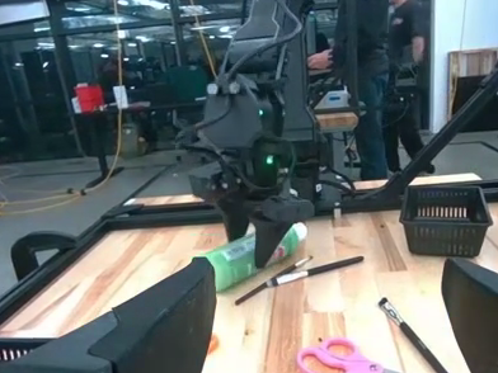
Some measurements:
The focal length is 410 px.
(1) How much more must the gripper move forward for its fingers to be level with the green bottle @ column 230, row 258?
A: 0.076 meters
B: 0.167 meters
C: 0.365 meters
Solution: C
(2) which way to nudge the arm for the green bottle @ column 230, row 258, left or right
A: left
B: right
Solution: A
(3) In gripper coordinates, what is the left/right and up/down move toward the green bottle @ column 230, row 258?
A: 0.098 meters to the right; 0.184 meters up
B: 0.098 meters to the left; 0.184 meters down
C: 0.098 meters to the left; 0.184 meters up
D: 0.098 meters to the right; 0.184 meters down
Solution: B
